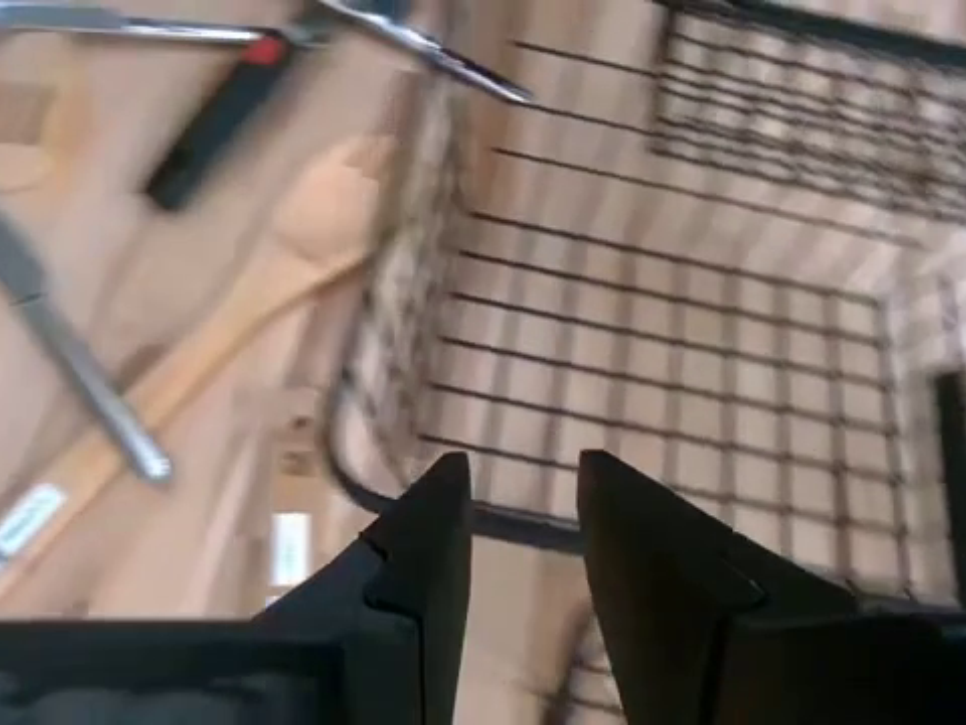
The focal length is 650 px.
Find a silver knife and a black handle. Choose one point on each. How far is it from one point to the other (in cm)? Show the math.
Silver knife: pixel (1, 248), depth ≈ 30.9 cm
Black handle: pixel (268, 57), depth ≈ 34.2 cm
Gap in the image plane ≈ 16.0 cm
Depth gap = 34.2 - 30.9 = 3.3 cm
Straight-line distance = √(gap in the image plane² + depth gap²) = √(16.0² + 3.3²) = 16.3 cm
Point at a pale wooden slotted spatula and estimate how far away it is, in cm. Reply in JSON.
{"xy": [312, 248], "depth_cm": 32.1}
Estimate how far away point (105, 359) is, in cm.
29.5
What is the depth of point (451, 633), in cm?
7.8
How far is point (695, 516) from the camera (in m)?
0.079
